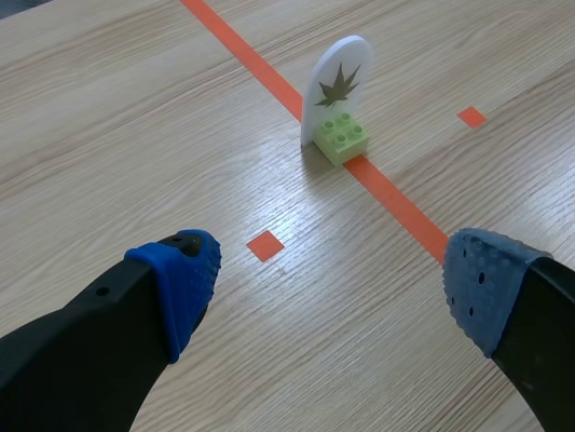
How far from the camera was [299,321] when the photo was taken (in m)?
0.27

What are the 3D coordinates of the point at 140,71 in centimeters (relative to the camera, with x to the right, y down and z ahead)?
(-13.4, -13.1, 39.3)

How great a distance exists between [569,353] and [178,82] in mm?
371

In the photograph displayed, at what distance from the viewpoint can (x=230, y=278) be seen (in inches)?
11.43

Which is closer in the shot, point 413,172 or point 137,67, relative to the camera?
point 413,172

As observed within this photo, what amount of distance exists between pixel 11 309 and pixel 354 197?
25.0 centimetres

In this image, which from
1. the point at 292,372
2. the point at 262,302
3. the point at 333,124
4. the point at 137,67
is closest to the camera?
the point at 292,372

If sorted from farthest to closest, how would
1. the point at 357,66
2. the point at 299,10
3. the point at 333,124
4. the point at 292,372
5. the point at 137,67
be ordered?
the point at 299,10, the point at 137,67, the point at 333,124, the point at 357,66, the point at 292,372

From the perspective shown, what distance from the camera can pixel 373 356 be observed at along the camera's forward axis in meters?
0.26

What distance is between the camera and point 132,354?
9.1cm

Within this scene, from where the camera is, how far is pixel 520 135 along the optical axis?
0.34 metres

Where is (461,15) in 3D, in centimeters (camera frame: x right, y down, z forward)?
(17.1, -19.8, 41.8)

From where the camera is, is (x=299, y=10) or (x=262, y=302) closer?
(x=262, y=302)

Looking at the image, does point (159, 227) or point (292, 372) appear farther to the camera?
point (159, 227)

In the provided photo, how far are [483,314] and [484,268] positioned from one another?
0.040ft

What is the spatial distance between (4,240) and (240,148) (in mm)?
186

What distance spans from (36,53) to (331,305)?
368 mm

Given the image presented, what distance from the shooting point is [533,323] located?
0.292ft

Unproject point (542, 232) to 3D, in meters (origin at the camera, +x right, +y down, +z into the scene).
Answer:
(0.183, 0.012, 0.298)

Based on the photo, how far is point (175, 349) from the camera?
0.354ft

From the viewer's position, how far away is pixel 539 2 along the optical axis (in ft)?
1.39

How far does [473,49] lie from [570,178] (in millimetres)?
153

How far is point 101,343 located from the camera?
0.267 feet
